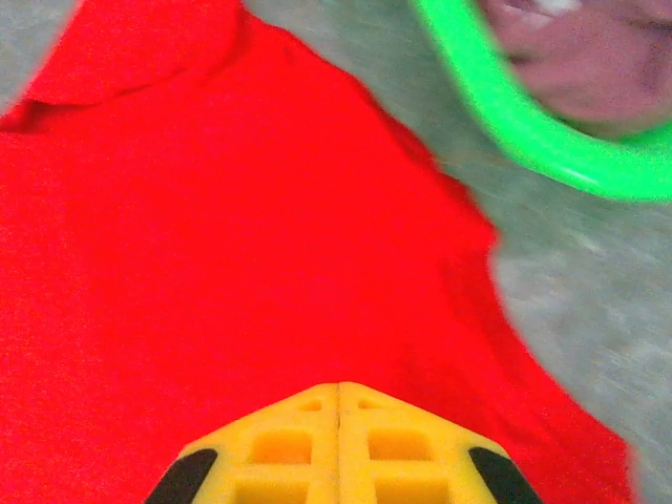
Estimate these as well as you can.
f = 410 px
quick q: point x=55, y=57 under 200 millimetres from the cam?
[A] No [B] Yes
A
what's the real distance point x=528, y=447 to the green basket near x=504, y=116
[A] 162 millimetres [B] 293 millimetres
A
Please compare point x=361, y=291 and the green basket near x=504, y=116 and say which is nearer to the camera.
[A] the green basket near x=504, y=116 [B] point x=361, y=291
A
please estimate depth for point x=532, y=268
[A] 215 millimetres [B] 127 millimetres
A
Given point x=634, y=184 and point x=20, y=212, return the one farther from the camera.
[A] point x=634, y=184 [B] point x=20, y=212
B
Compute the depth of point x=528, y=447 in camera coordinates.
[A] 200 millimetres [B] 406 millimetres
A
